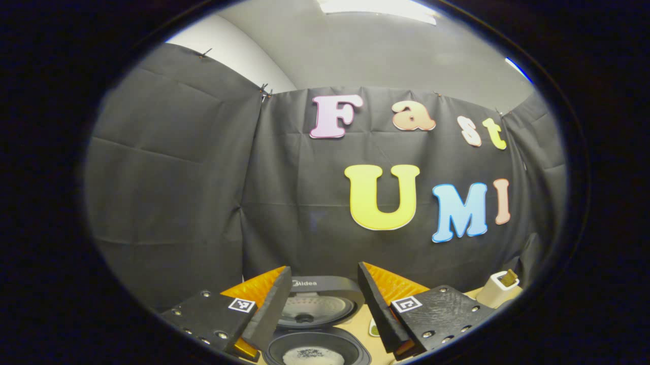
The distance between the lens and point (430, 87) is 1.7 meters.
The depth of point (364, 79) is 2.0 meters.
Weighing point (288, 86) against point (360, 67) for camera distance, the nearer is point (360, 67).
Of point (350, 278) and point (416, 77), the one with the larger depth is point (416, 77).
